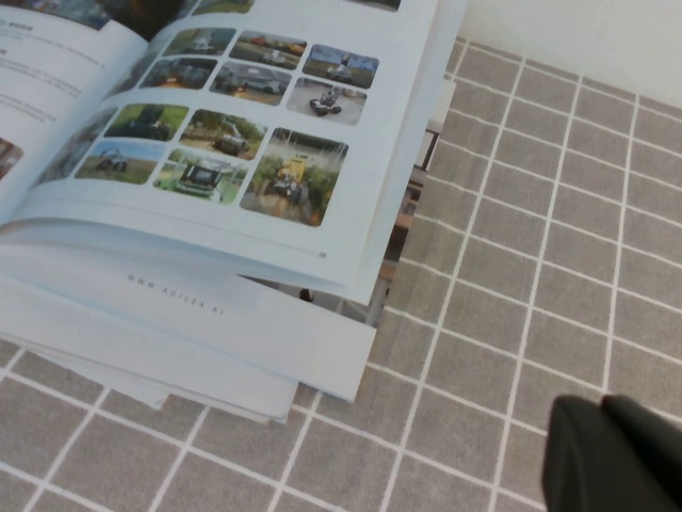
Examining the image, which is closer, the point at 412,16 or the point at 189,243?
the point at 189,243

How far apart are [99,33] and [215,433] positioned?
0.297 meters

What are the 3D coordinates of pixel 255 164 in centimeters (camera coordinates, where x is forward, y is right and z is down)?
(32.6, -4.2, -5.3)

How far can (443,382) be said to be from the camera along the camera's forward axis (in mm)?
352

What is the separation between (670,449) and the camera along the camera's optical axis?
9.4cm

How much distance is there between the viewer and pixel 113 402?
0.316m

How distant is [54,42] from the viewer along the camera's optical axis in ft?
1.439

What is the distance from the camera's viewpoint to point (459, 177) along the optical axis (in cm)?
44.4

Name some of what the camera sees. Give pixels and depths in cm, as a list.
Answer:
- white booklets (161, 341): 33.2 cm

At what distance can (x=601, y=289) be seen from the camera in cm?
40.7

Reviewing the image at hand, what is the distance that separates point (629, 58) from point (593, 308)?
235mm

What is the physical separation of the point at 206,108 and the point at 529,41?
0.303 m

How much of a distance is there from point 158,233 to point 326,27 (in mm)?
186

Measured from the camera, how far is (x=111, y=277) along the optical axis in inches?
13.61

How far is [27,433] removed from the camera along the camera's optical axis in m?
0.302

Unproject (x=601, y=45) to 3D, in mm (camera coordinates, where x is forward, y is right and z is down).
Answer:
(513, 206, -176)

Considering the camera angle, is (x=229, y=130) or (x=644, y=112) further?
(x=644, y=112)
